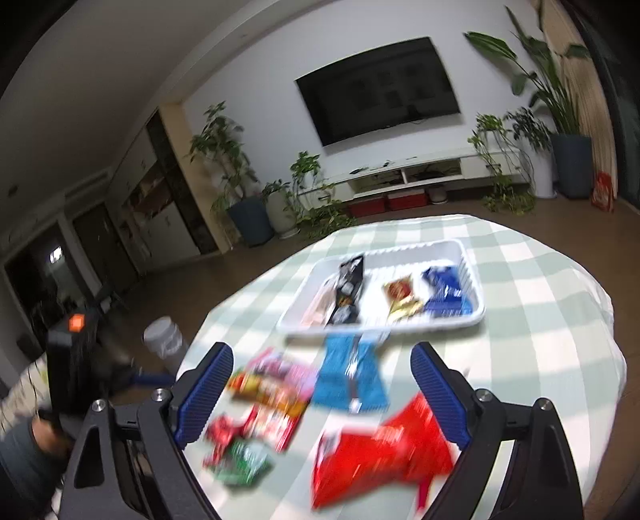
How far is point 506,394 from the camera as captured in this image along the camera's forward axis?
153 millimetres

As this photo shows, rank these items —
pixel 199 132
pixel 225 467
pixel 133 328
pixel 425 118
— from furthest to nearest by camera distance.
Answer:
pixel 199 132
pixel 133 328
pixel 425 118
pixel 225 467

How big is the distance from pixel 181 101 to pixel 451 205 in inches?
139.57

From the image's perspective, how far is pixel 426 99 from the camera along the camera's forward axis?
1.528m

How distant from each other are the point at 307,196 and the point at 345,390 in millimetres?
2205

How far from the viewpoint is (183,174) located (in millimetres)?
2588

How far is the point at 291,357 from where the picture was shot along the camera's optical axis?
31.4 cm

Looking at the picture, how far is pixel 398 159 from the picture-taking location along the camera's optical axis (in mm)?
1984

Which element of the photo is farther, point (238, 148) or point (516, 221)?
point (238, 148)

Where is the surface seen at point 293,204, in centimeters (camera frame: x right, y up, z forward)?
(-26.6, 72.7, 236.2)

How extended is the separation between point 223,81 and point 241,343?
3076 millimetres

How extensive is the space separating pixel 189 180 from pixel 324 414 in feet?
10.700

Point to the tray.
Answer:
(375, 288)

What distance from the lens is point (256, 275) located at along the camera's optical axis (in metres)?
2.029

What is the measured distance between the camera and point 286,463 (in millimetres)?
180

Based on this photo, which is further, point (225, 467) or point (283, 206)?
point (283, 206)

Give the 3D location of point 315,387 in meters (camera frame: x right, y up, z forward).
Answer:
(-0.005, -0.113, 0.235)

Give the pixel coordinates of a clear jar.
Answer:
[164,340]

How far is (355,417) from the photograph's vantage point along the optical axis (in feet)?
0.670
